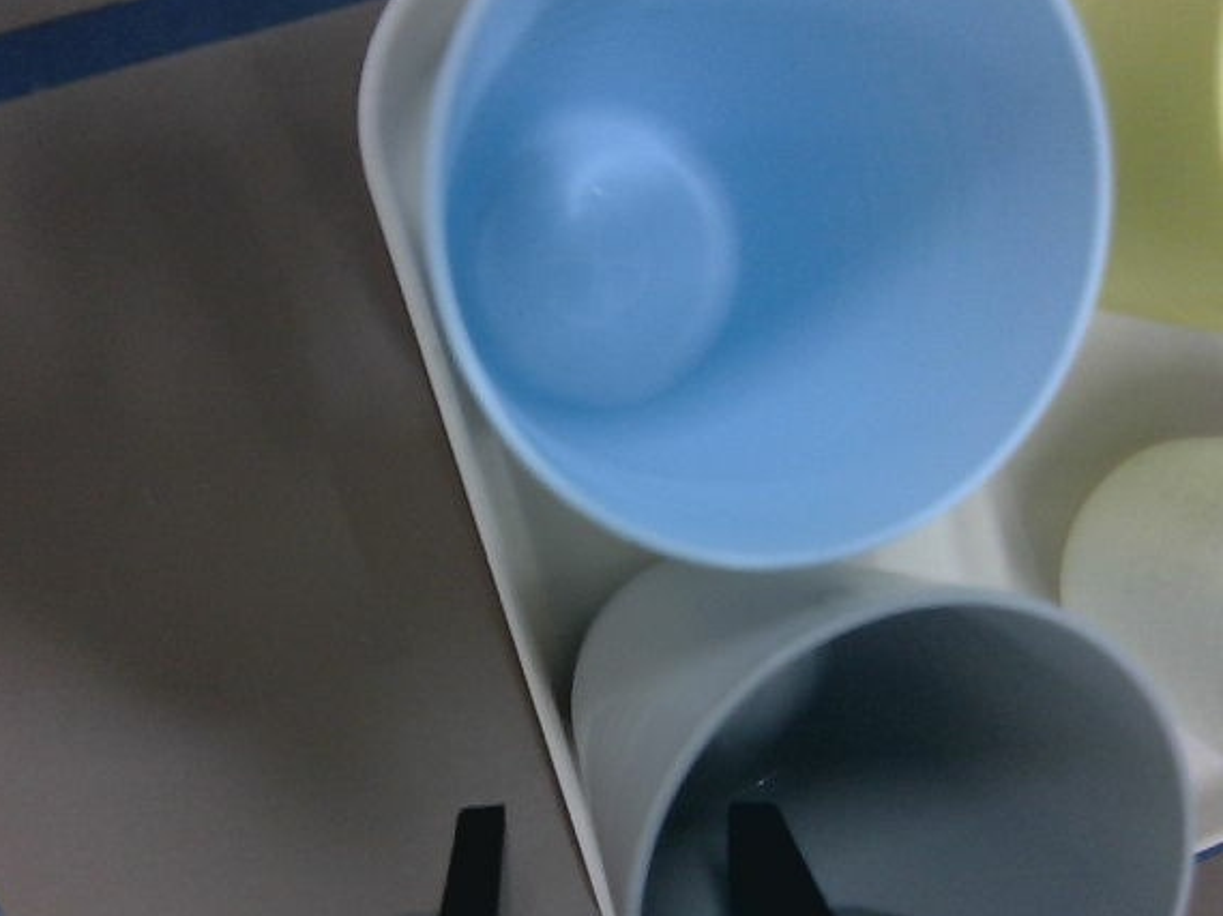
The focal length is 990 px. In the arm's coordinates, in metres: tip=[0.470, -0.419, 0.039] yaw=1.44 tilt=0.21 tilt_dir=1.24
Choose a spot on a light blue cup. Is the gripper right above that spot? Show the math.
Light blue cup: at (767, 241)
Spot straight below the gripper: (619, 865)
Error right in the picture ~ 0.032 m
Error up in the picture ~ 0.100 m
Picture right, in the arm's axes = (cos(yaw), sin(yaw)) = (cos(1.44), sin(1.44)) = (0.130, 0.991)
Picture up, in the arm's axes = (-sin(yaw), cos(yaw)) = (-0.991, 0.130)
Move = error right * picture right + error up * picture up = 0.032 * (0.130, 0.991) + 0.100 * (-0.991, 0.130) = (-0.095, 0.045) m
Target = tip + move = (0.470, -0.419) + (-0.095, 0.045) = (0.375, -0.374) m
Length of the move = sqrt((-0.095)**2 + 0.045**2) = 0.105 m
Lined up (within 0.02 m)? 0.105 >= 0.02, so no
